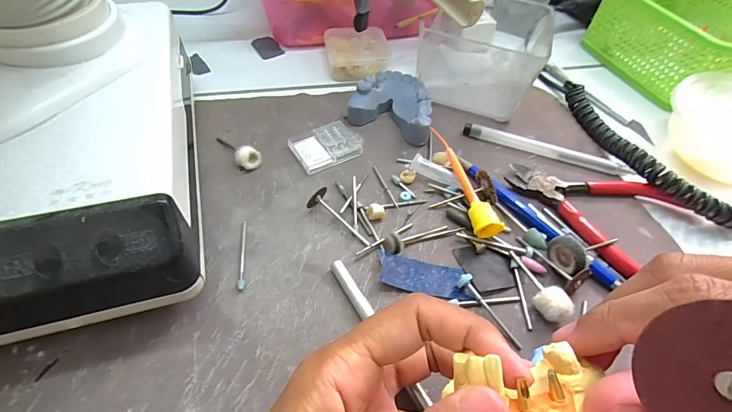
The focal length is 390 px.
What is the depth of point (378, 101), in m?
0.289
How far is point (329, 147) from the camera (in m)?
0.278
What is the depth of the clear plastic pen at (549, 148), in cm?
29.4
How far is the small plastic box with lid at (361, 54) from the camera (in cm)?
35.0
